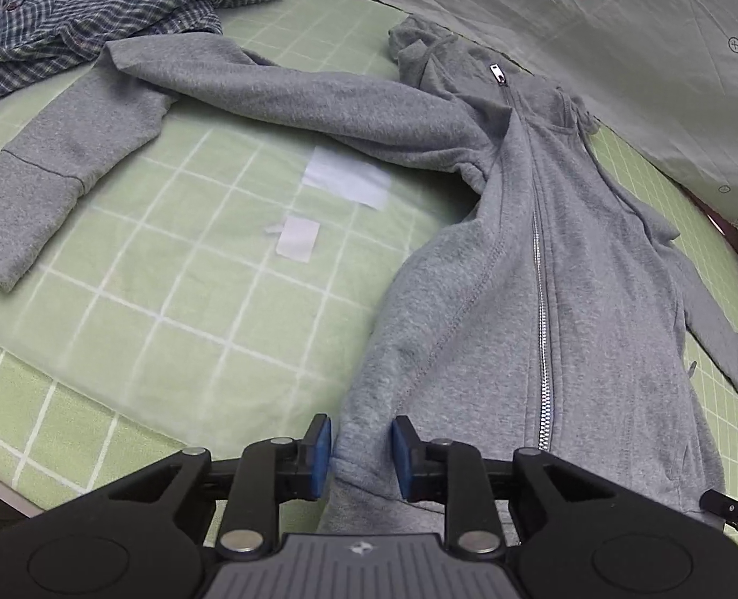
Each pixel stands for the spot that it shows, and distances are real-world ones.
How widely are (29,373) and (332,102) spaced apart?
243 millimetres

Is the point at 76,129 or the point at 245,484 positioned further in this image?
the point at 76,129

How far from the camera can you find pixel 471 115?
29.1 cm

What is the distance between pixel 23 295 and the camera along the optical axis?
0.505 ft

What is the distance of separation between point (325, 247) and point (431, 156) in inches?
4.03

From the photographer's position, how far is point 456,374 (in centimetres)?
18.1

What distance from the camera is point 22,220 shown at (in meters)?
0.168

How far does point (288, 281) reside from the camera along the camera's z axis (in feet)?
0.691

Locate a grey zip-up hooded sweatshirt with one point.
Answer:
(537,282)

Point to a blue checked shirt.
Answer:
(65, 20)

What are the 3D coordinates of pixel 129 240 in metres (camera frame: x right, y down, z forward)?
(-0.129, -0.034, 0.189)

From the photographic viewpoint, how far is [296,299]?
207 millimetres

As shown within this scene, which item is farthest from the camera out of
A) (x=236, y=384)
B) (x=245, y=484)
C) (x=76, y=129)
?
(x=76, y=129)

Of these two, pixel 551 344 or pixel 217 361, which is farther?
pixel 551 344

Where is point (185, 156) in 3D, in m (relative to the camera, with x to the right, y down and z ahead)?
(-0.116, -0.094, 0.227)

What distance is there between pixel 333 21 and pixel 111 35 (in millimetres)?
244

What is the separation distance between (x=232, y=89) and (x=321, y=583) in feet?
0.898

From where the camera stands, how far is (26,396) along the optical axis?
13.5 cm

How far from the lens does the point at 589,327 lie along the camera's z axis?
0.781 ft
